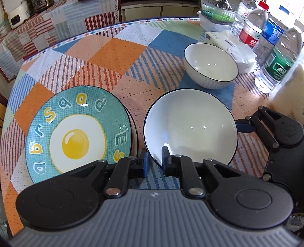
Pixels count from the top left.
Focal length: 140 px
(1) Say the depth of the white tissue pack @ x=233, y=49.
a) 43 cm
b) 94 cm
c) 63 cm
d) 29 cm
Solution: d
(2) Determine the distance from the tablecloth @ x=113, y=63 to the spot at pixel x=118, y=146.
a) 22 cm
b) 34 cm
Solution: a
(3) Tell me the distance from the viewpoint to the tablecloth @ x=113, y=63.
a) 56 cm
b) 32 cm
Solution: b
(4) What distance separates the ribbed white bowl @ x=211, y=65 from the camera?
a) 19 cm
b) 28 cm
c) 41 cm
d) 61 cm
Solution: b
